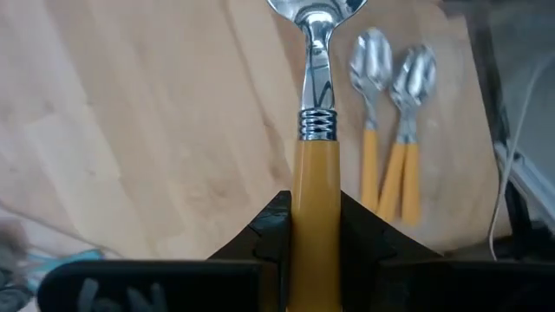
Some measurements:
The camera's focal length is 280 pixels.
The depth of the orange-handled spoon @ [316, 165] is 87 mm.
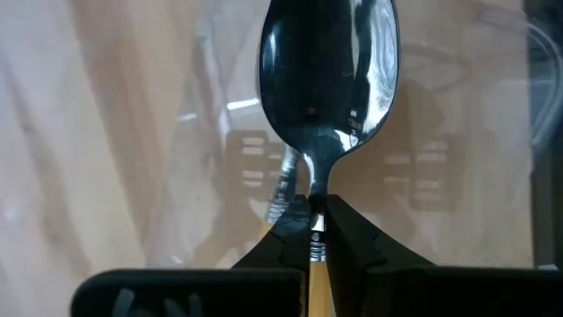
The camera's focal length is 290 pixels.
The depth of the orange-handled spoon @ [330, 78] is 97 mm.
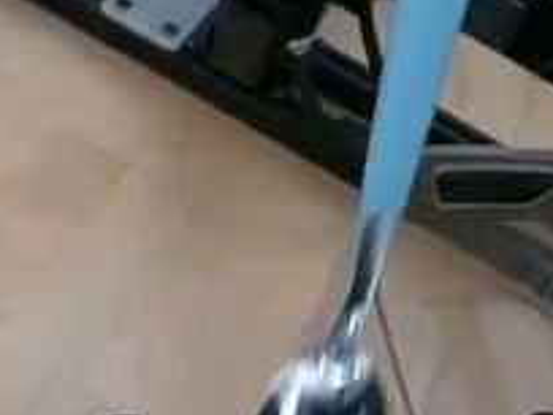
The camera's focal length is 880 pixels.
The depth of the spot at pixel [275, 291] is 446 mm.
